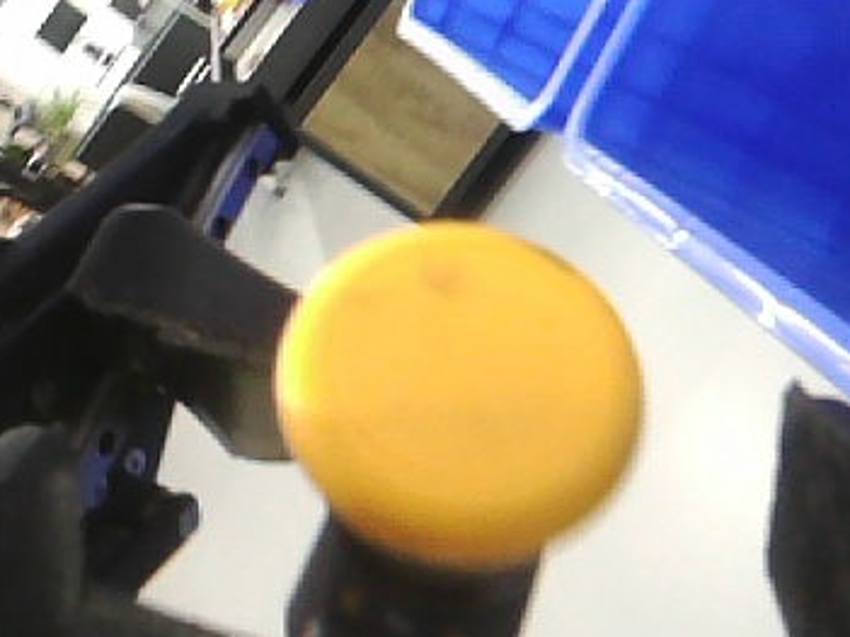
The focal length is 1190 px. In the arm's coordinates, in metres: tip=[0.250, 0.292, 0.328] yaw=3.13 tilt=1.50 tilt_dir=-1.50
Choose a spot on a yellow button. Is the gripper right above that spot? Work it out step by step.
Yellow button: at (454, 371)
Spot straight below the gripper: (432, 500)
Offset right in the picture: about 0.008 m
Offset up in the picture: about 0.010 m
Picture right, in the arm's axes = (cos(yaw), sin(yaw)) = (cos(3.13), sin(3.13)) = (-1.000, 0.012)
Picture up, in the arm's axes = (-sin(yaw), cos(yaw)) = (-0.012, -1.000)
Move = offset right * picture right + offset up * picture up = 0.008 * (-1.000, 0.012) + 0.010 * (-0.012, -1.000) = (-0.008, -0.010) m
Goal = tip + move = (0.250, 0.292) + (-0.008, -0.010) = (0.242, 0.282) m
Distance to move = sqrt((-0.008)^2 + (-0.010)^2) = 0.013 m
Lined up (within 0.02 m)? 0.013 < 0.02, so yes
